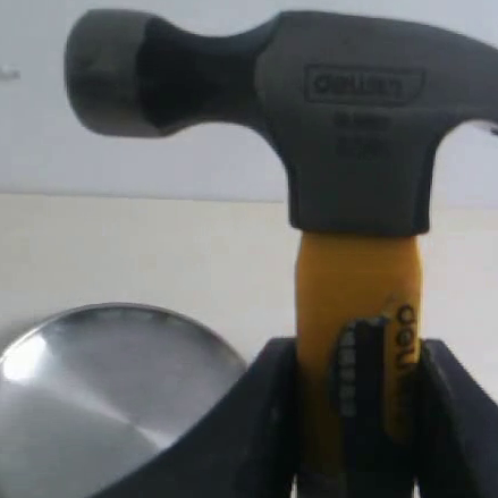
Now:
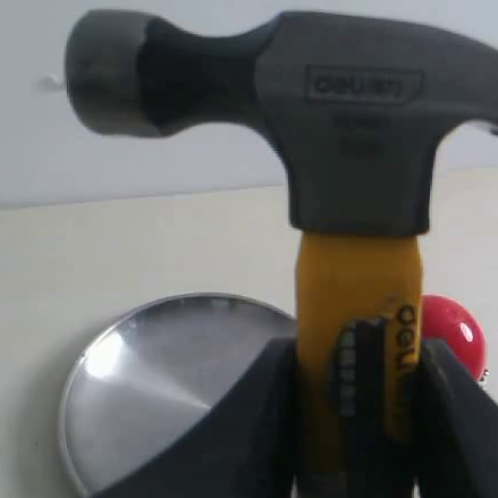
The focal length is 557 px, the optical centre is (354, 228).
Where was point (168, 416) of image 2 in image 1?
[83, 427]
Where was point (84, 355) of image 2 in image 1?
[3, 356]
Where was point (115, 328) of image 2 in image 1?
[39, 330]
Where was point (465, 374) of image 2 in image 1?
on the gripper
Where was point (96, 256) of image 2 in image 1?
[27, 255]
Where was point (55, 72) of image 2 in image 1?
[7, 62]
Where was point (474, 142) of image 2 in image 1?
hidden
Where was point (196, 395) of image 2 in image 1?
[115, 407]
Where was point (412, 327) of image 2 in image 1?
moved
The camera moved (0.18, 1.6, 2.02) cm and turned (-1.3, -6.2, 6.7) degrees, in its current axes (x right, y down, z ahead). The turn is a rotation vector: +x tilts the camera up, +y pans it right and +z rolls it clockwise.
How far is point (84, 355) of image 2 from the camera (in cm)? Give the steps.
Match in image 1: (3, 356)
Lens distortion: too large to triangulate
Estimated depth: about 40.8 cm
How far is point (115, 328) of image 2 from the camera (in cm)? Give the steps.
Match in image 1: (39, 330)
Lens distortion: small
Corrected for the turn = (39, 330) rotated by (1.3, 6.2, -6.7) degrees = (128, 343)
Parallax in y = 343 - 328 = 15 px
Pixels from centre = 343 - 228 = 115 px
Depth = (focal length * move down - pixels from centre * move ahead) / parallax = (557 * 1.6 - 115 * 2.02) / 15 = (891.2 - 232.3) / 15 = 658.9 / 15 = 43.9 cm
